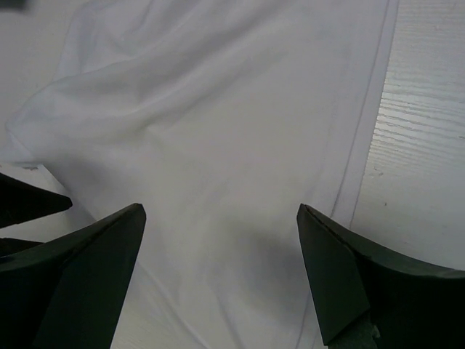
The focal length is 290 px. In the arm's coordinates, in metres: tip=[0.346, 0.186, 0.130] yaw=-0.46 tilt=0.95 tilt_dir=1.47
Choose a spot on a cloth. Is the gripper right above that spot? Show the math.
Cloth: pixel (220, 114)
Going straight down, the gripper lands at: (281, 195)
Gap right in the image ≈ -0.060 m
Gap up in the image ≈ 0.075 m
Image right, in the arm's axes = (cos(yaw), sin(yaw)) = (cos(-0.46), sin(-0.46)) = (0.896, -0.444)
Image up, in the arm's axes = (-sin(yaw), cos(yaw)) = (0.444, 0.896)
Move = gap right * image right + gap up * image up = -0.060 * (0.896, -0.444) + 0.075 * (0.444, 0.896) = (-0.020, 0.094) m
Goal = tip + move = (0.346, 0.186) + (-0.020, 0.094) = (0.326, 0.280) m
Length of the move = sqrt((-0.020)^2 + 0.094^2) = 0.096 m
Lined up (within 0.02 m)? 0.096 >= 0.02, so no
